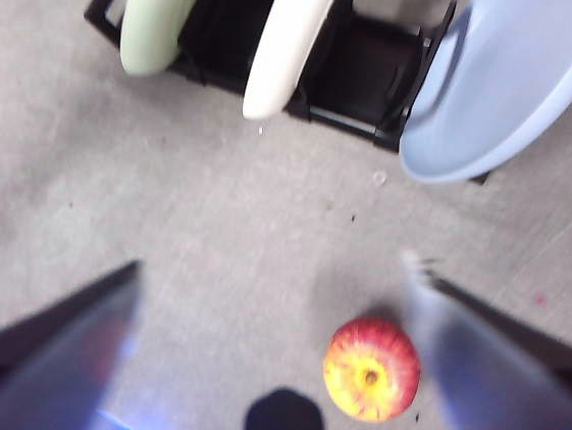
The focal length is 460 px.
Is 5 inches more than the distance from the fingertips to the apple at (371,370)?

yes

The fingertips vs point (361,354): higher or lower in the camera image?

higher

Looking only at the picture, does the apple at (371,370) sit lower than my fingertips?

yes

